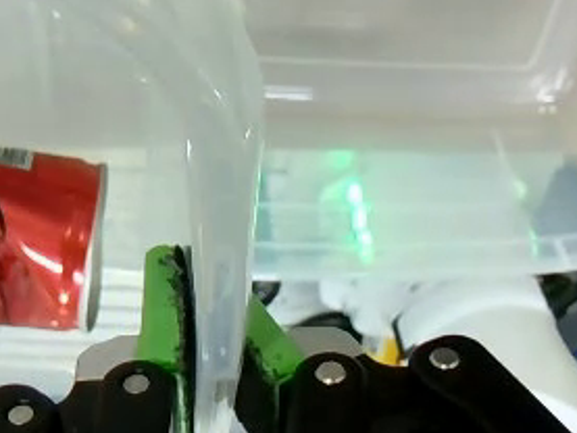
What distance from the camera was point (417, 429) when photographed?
11.5cm

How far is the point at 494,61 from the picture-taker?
38.6 centimetres

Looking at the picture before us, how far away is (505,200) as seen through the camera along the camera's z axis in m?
0.39

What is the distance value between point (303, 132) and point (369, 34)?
0.07 m

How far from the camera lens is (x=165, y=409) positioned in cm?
10.5

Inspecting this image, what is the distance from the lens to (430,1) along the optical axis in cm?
35.3

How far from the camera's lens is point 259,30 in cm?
35.2

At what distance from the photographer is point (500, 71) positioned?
1.282 ft

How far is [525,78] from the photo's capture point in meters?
0.40

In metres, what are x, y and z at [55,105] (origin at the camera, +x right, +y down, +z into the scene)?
(-0.108, -0.051, 0.337)

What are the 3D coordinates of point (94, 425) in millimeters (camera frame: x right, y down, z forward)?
(-27, 30, 103)

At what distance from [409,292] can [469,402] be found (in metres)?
0.41

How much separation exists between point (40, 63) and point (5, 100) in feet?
0.10

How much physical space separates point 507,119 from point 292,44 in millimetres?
138

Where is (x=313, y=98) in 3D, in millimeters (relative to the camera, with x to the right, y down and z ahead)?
(13, -60, 385)

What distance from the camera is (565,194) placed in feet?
1.30
